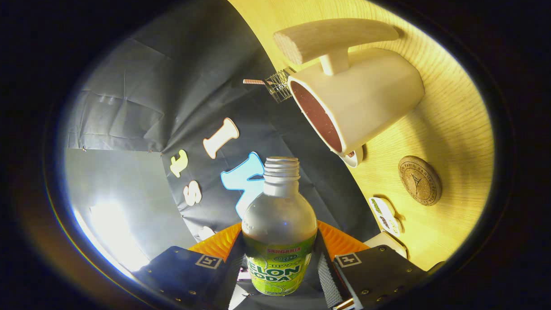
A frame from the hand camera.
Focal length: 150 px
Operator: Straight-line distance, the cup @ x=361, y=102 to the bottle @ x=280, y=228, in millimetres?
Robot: Approximately 102 millimetres.
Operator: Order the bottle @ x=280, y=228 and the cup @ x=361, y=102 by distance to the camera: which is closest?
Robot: The cup.
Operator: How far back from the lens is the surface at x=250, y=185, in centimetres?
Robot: Approximately 74.1 centimetres.
